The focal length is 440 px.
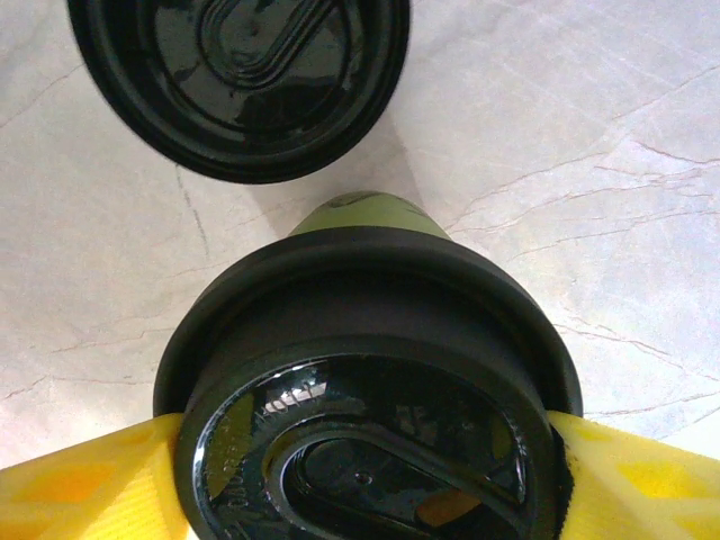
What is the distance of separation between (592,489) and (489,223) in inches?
5.22

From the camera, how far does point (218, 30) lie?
0.134m

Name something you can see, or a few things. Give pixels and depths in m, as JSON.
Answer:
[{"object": "takeout coffee", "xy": [366, 338], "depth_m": 0.066}, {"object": "loose black lid", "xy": [236, 68], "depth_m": 0.138}]

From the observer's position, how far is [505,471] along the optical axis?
7.6 cm

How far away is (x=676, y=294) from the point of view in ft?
0.641

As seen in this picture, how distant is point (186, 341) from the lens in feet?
0.270

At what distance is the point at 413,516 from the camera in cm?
8.4

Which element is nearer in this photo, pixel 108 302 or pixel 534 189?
pixel 534 189

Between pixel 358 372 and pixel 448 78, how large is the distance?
0.437ft

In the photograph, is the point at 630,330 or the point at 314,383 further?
the point at 630,330

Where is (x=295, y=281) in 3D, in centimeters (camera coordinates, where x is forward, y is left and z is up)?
(7.8, 1.0, -0.2)

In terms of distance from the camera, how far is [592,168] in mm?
175

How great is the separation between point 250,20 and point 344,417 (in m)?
0.121

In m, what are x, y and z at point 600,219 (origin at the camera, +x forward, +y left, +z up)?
(0.183, -0.102, 0.022)

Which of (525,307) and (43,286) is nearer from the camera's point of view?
(525,307)

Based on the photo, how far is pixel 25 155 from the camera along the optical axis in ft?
0.590

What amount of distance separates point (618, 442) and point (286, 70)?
0.432 ft

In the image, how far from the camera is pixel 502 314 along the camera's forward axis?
3.19 inches
